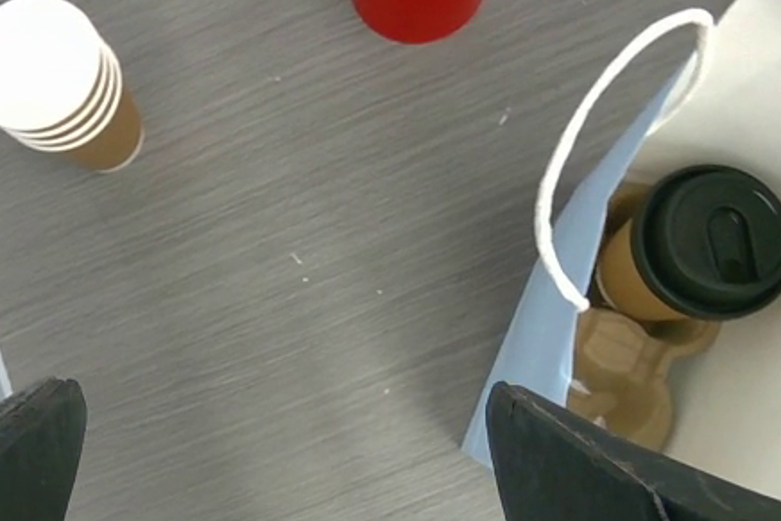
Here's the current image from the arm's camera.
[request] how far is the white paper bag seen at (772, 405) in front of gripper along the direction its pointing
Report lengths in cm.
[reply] about 10.7 cm
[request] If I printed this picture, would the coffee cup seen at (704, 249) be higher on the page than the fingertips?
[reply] yes
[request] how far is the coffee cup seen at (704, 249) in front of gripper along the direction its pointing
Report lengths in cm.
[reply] about 17.9 cm
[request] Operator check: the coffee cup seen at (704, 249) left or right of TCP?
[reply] right
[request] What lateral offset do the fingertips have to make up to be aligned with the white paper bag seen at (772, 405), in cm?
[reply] right by 24.9 cm
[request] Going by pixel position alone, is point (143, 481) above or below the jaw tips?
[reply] below
